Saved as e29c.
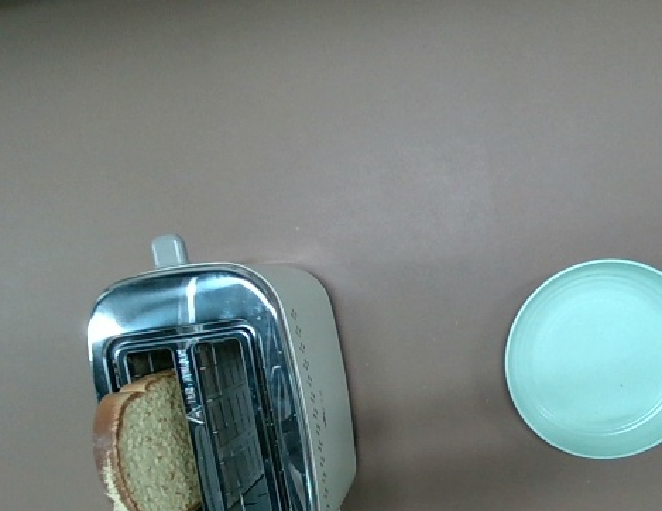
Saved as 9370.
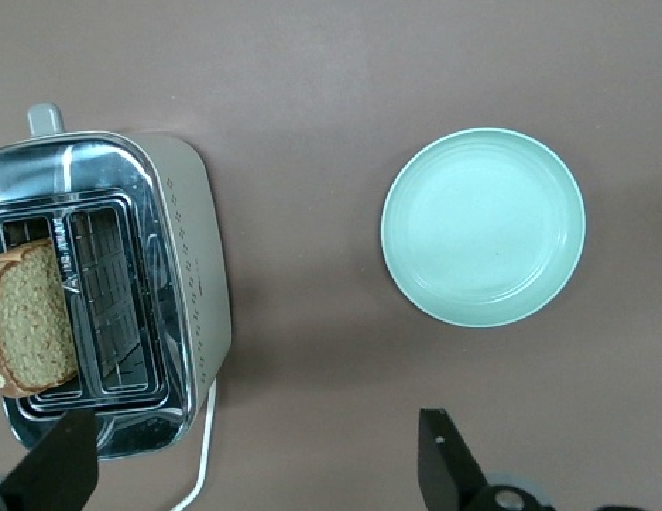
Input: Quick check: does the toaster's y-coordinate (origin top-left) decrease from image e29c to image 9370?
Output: yes
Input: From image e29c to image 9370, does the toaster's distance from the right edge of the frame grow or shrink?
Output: grow
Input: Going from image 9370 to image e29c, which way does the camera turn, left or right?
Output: left
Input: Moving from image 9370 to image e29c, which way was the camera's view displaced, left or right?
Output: left
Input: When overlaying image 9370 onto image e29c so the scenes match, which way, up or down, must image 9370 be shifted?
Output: down
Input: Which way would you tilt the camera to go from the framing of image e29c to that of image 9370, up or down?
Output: down
